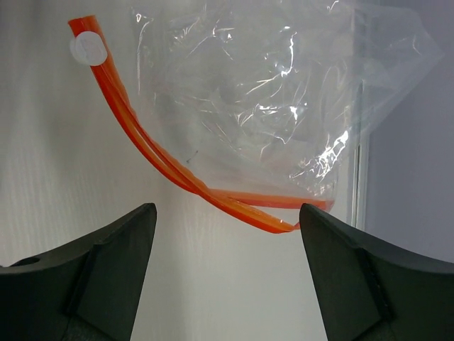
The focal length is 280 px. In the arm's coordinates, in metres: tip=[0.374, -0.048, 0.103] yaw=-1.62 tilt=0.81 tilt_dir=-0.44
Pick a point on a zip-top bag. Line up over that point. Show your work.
Zip-top bag: at (269, 106)
Where the gripper would land: (185, 182)
Offset right in the image ~ 0.081 m
Offset up in the image ~ 0.066 m
Image right, in the arm's axes = (cos(yaw), sin(yaw)) = (cos(-1.62), sin(-1.62)) = (-0.049, -0.999)
Image up, in the arm's axes = (-sin(yaw), cos(yaw)) = (0.999, -0.049)
Move = offset right * image right + offset up * image up = 0.081 * (-0.049, -0.999) + 0.066 * (0.999, -0.049) = (0.062, -0.084) m
Target = tip + move = (0.374, -0.048) + (0.062, -0.084) = (0.436, -0.132) m
Length of the move = sqrt(0.062**2 + (-0.084)**2) = 0.104 m
Already lined up (within 0.02 m)? 0.104 >= 0.02, so no
